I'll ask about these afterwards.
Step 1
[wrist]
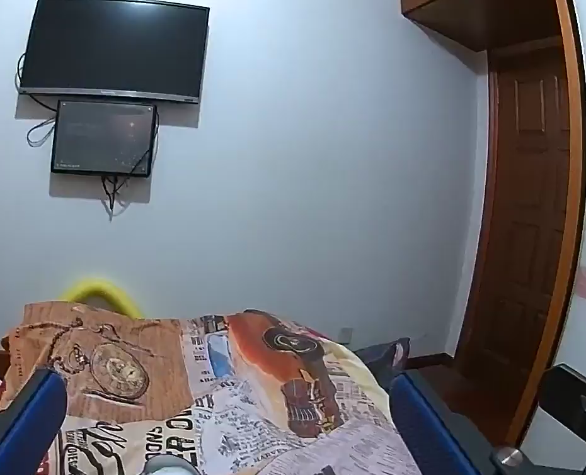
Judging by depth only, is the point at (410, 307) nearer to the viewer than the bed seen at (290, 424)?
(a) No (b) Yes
(a) No
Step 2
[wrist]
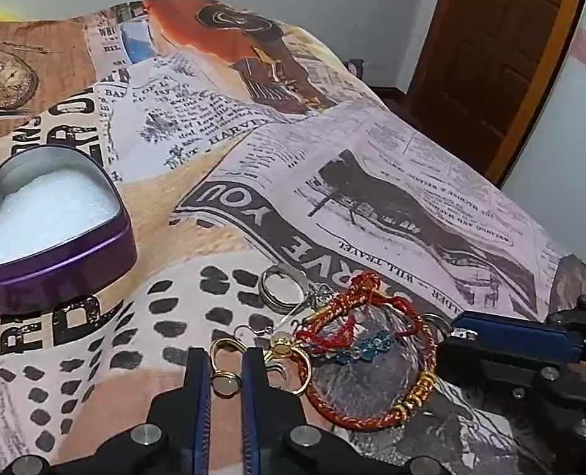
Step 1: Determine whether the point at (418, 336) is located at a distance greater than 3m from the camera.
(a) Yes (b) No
(b) No
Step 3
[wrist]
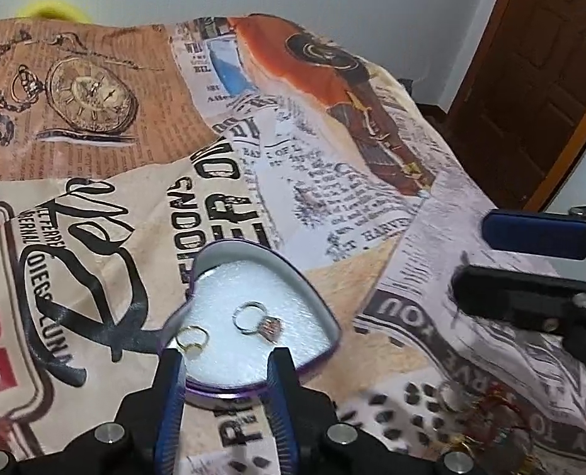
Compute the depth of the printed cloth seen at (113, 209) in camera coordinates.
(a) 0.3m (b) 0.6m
(a) 0.3m
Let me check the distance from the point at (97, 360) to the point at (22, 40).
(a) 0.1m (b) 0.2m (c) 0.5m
(c) 0.5m
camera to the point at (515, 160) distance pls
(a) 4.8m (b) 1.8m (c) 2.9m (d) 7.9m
(b) 1.8m
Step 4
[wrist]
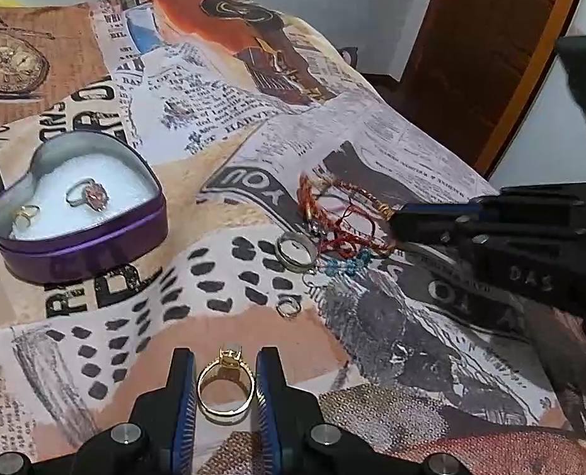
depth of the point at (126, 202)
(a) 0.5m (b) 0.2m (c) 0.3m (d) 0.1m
(b) 0.2m
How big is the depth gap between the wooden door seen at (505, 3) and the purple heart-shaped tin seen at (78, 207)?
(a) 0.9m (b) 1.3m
(b) 1.3m
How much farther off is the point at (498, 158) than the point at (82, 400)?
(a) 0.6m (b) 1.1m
(b) 1.1m
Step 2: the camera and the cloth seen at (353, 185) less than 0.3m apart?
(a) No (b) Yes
(b) Yes
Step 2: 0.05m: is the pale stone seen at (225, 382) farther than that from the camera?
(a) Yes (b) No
(a) Yes
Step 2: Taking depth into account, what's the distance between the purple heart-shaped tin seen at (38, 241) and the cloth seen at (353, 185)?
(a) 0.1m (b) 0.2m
(b) 0.2m
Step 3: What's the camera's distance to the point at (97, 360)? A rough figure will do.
0.2m
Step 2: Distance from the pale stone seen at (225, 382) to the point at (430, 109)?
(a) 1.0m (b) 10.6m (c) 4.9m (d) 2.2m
(d) 2.2m
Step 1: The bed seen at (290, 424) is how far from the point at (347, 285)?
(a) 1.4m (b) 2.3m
(a) 1.4m
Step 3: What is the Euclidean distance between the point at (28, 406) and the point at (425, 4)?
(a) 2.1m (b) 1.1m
(a) 2.1m
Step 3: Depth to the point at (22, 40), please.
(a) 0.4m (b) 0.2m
(a) 0.4m
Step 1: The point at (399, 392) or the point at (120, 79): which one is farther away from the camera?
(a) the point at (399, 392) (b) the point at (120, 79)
(b) the point at (120, 79)
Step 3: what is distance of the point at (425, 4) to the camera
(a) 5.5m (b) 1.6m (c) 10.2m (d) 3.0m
(b) 1.6m
